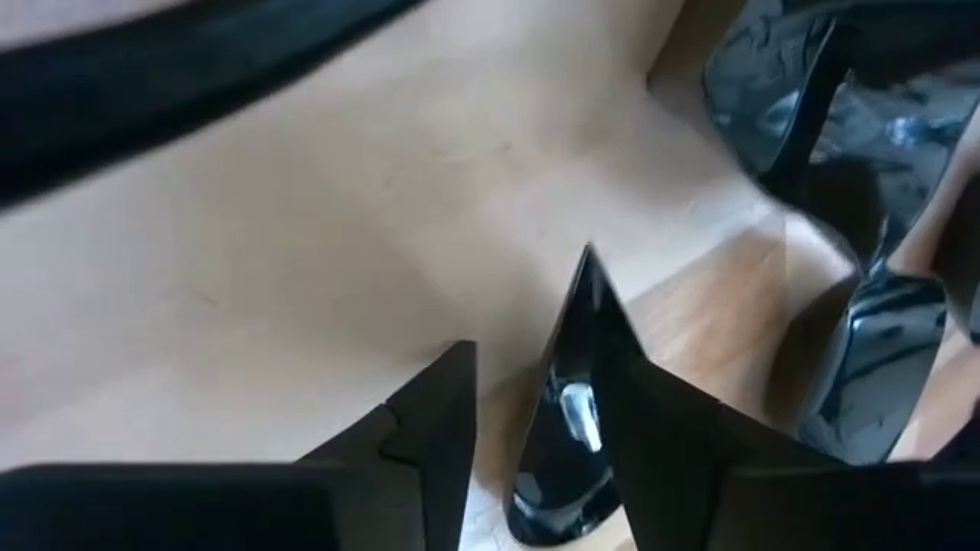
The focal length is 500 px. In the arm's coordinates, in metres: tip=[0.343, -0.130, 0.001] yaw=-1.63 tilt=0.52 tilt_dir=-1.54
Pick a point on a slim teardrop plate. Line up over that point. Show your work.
Slim teardrop plate: pixel (565, 417)
Going straight down, the gripper lands at: (539, 367)
Gap right in the image ≈ 0.005 m
Gap up in the image ≈ -0.013 m
Image right, in the arm's axes = (cos(yaw), sin(yaw)) = (cos(-1.63), sin(-1.63)) = (-0.059, -0.998)
Image up, in the arm's axes = (-sin(yaw), cos(yaw)) = (0.998, -0.059)
Move = gap right × image right + gap up × image up = 0.005 × (-0.059, -0.998) + (-0.013) × (0.998, -0.059) = (-0.013, -0.004) m
New position = tip + move = (0.343, -0.130) + (-0.013, -0.004) = (0.330, -0.134) m
Distance to move = √((-0.013)² + (-0.004)²) = 0.014 m
Already lined up (within 0.02 m)? 0.014 < 0.02, so yes
